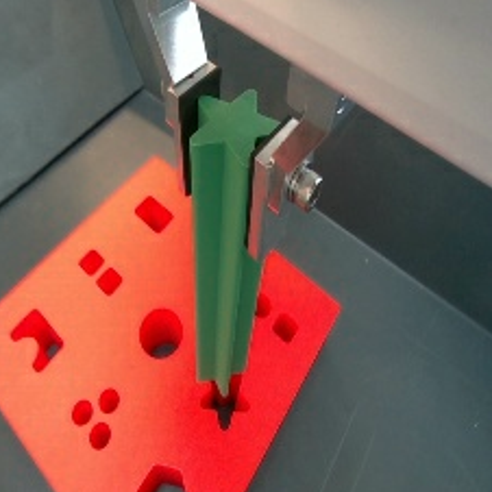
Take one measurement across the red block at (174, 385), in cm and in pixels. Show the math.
True span ≈ 22.9 cm
Opposite edges: (45, 256), (256, 467)
Span in pixels = √((256 - 45)² + (467 - 256)²) = 298 px
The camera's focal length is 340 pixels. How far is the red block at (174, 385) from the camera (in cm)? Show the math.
Depth = focal length · true span / span in pixels = 340 · 22.9 / 298 = 26.1 cm
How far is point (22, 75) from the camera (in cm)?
42.0
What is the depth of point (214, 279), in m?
0.167
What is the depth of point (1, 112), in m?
0.405
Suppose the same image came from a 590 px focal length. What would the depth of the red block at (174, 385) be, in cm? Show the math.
Depth = focal length · true span / span in pixels = 590 · 22.9 / 298 = 45.3 cm
